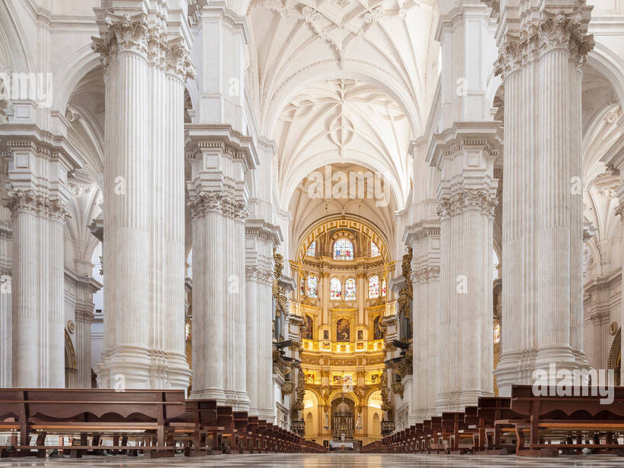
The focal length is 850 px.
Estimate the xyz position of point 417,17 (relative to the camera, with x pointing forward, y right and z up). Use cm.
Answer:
(3298, 416, 853)

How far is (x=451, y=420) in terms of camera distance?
592 inches

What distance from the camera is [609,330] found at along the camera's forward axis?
34.5m

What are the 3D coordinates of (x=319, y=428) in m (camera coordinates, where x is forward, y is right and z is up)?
(63.44, 0.59, -14.56)

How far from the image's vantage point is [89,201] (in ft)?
126

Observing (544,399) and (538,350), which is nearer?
(544,399)

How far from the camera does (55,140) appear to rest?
68.5 feet

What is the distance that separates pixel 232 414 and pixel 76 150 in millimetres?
17480

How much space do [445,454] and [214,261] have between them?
1080cm

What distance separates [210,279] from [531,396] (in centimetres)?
1466

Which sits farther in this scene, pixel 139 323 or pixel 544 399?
pixel 139 323

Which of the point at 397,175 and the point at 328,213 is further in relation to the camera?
the point at 328,213

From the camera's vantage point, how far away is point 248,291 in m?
31.6

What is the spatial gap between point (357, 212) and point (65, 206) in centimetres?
4326

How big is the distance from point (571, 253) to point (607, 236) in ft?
84.2

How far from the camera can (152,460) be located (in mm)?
8216

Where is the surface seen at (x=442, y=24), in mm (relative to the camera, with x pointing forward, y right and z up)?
(24179, 3775, 6044)

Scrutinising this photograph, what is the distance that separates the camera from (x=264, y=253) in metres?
32.7

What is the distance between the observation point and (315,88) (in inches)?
1646

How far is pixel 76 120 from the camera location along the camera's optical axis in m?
28.0

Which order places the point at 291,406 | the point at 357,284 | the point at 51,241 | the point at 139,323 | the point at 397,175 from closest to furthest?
1. the point at 139,323
2. the point at 51,241
3. the point at 397,175
4. the point at 291,406
5. the point at 357,284

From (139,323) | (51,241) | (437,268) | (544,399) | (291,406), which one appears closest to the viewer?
(544,399)

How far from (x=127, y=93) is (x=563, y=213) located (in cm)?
705
